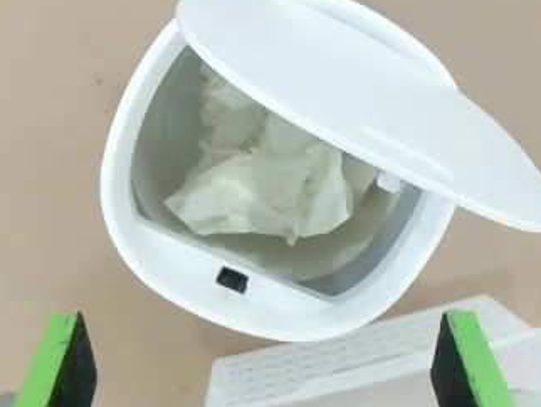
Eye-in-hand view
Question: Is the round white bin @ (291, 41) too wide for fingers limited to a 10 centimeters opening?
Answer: Yep.

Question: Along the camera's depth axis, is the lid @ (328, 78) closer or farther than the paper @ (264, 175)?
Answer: closer

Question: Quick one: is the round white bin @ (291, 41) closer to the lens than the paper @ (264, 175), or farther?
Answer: closer

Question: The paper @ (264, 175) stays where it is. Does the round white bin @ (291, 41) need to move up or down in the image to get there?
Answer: down

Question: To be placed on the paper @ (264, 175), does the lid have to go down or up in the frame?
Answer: down

